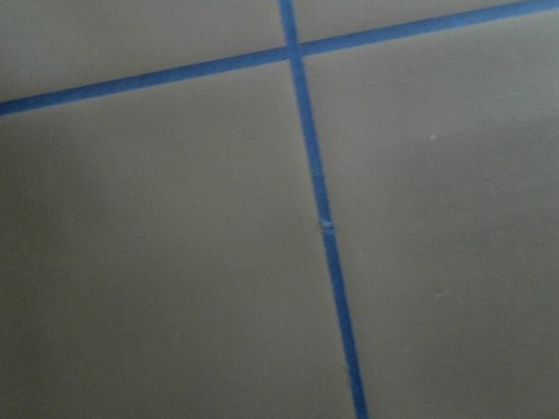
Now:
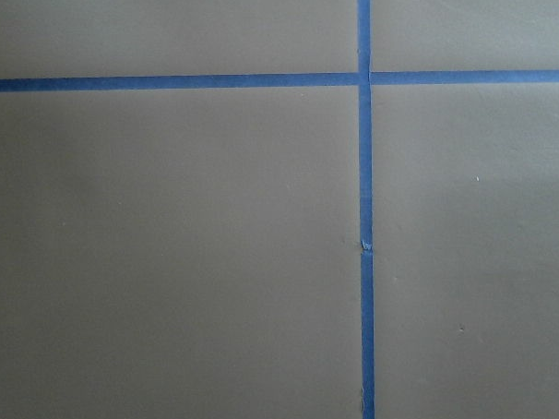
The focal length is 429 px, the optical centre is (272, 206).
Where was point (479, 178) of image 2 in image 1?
[433, 135]
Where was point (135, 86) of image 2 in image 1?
[61, 101]
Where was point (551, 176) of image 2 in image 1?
[510, 120]
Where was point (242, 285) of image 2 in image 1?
[207, 284]
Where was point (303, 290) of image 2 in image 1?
[269, 279]
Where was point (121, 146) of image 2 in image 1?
[59, 165]
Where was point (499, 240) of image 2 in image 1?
[464, 196]
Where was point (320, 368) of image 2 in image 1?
[300, 353]
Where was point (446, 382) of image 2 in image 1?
[430, 348]
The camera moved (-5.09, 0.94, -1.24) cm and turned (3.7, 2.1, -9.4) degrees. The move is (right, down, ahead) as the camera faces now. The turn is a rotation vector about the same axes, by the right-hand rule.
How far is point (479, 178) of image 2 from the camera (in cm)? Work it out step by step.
Match in image 1: (433, 135)
Lens distortion: small
Corrected for the turn = (433, 135) rotated by (-3.7, -2.1, 9.4) degrees = (421, 189)
Parallax in x = 421 - 479 = -58 px
Pixels from centre = 421 - 272 = 149 px
Depth = (focal length * move right - pixels from centre * move ahead) / parallax = (429 * (-5.09) - 149 * (-1.24)) / (-58) = (-2183.61 - (-184.76)) / (-58) = -1998.85 / (-58) = 34.5 cm
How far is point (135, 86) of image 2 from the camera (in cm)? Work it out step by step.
Match in image 1: (61, 101)
Lens distortion: small
Corrected for the turn = (61, 101) rotated by (-3.7, -2.1, 9.4) degrees = (63, 94)
Parallax in x = 63 - 135 = -72 px
Pixels from centre = 63 - 272 = -209 px
Depth = (focal length * move right - pixels from centre * move ahead) / parallax = (429 * (-5.09) - (-209) * (-1.24)) / (-72) = (-2183.61 - 259.16) / (-72) = -2442.77 / (-72) = 33.9 cm
